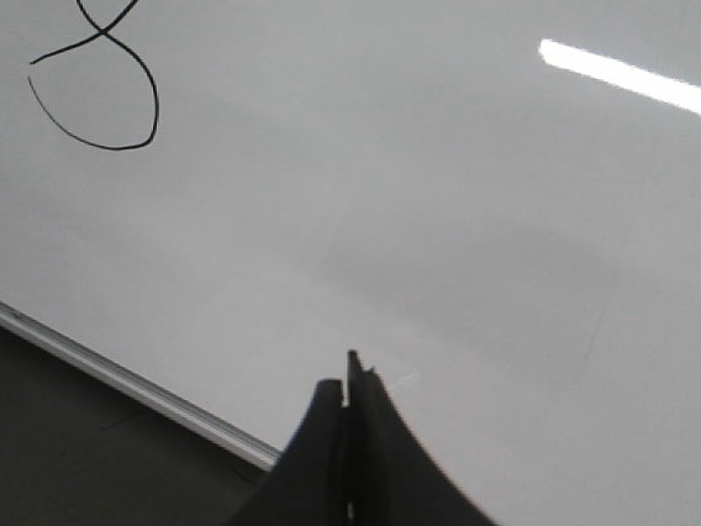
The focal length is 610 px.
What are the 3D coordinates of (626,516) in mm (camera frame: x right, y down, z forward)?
(146, 134, 328)

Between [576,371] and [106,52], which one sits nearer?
[576,371]

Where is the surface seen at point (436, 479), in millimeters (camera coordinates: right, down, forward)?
(11, 28, 79)

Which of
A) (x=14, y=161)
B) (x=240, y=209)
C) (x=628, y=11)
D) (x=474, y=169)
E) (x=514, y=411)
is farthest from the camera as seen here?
(x=14, y=161)

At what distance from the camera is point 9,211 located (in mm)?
427

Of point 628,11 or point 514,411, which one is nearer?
point 628,11

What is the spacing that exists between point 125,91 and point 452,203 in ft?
0.70

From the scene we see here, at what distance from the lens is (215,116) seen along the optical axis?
0.36 m

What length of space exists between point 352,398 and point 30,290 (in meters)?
0.41

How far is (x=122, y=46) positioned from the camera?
36.7 cm

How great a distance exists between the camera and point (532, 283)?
0.32 metres

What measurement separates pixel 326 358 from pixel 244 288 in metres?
0.07

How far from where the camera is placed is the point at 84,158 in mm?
394

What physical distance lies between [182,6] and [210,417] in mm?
259

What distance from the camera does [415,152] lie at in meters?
0.32

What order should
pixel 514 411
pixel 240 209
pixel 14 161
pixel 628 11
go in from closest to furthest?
pixel 628 11, pixel 514 411, pixel 240 209, pixel 14 161

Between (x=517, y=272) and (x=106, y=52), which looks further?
(x=106, y=52)

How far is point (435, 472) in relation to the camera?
80mm

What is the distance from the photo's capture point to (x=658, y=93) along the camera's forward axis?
279 mm

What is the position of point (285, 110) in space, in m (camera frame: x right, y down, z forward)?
(-0.036, -0.086, 0.341)

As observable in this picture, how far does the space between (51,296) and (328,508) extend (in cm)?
41.8

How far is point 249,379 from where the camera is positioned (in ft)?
1.29

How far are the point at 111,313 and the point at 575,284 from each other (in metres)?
0.30
